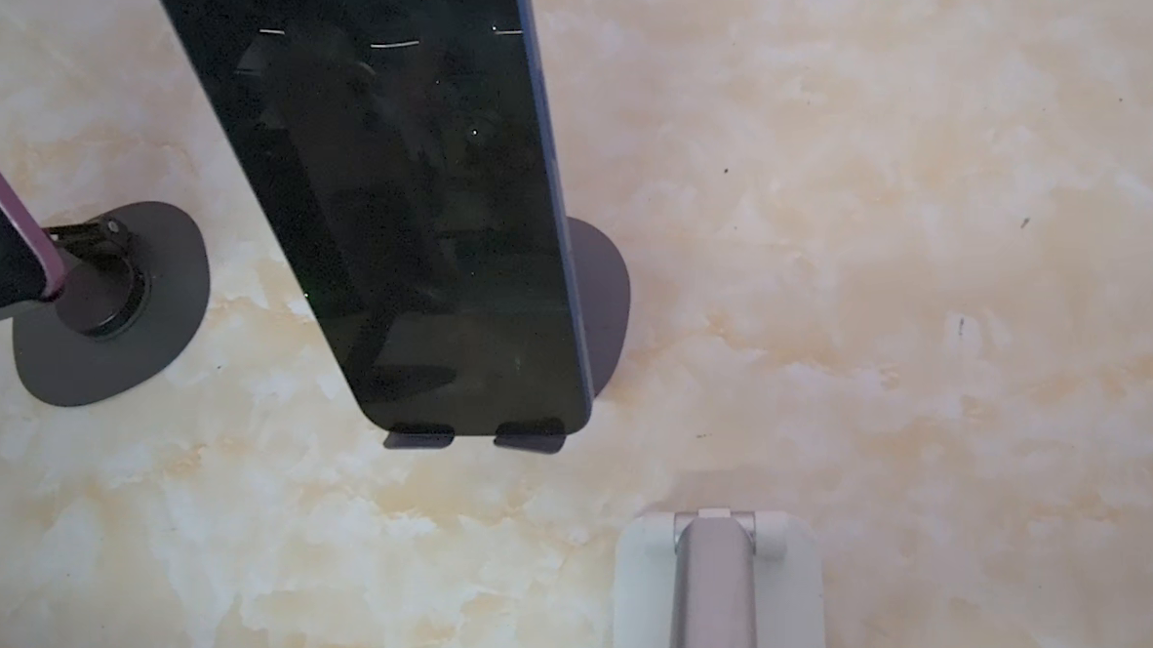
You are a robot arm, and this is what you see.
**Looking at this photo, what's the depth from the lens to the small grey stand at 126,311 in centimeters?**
26.1 cm

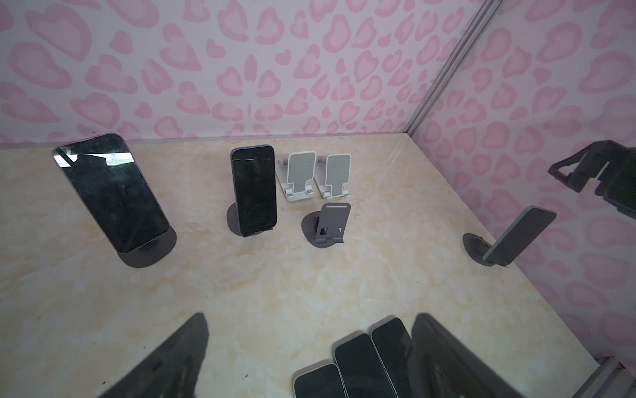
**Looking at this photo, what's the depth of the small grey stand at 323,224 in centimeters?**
42.0 cm

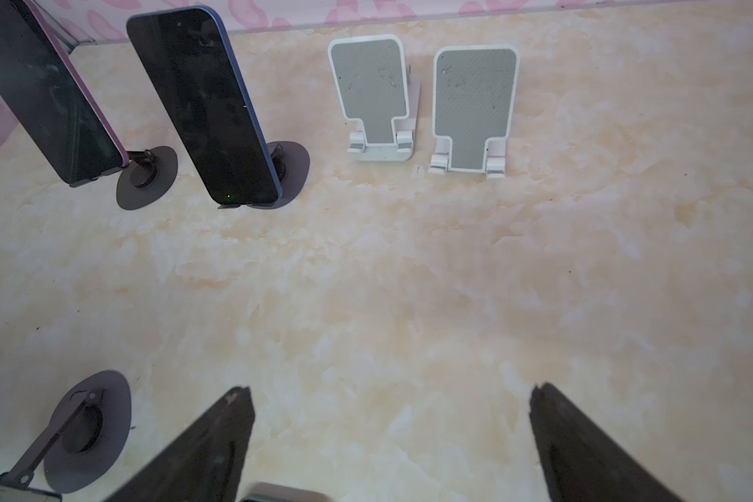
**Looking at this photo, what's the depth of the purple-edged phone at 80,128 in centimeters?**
30.0 cm

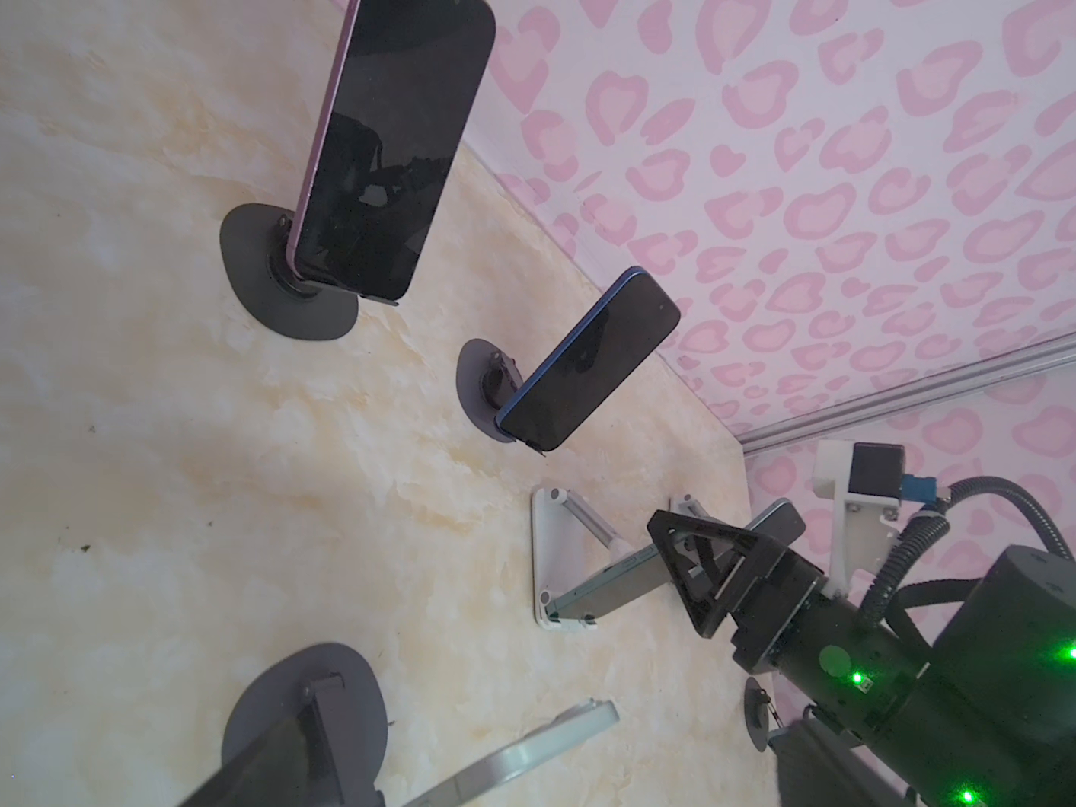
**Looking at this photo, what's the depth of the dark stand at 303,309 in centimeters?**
31.7 cm

